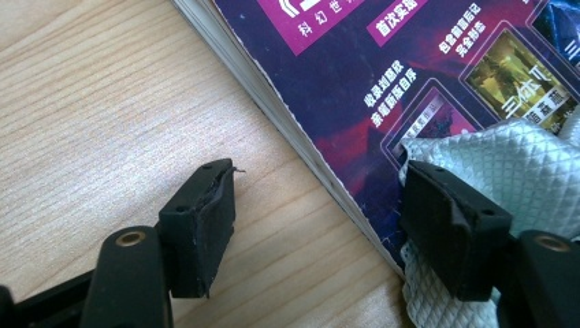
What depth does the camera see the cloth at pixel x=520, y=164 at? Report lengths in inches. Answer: 3.2 inches
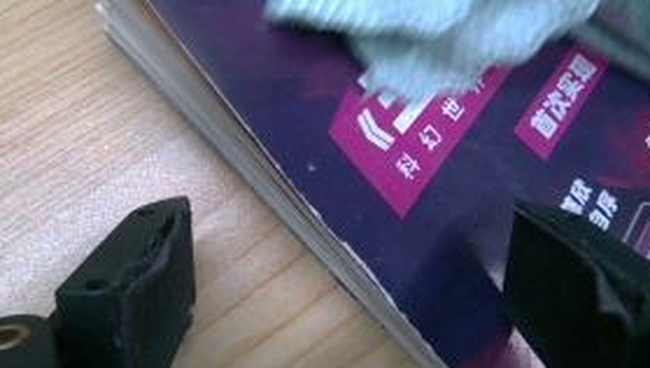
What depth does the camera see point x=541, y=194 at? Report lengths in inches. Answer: 3.9 inches
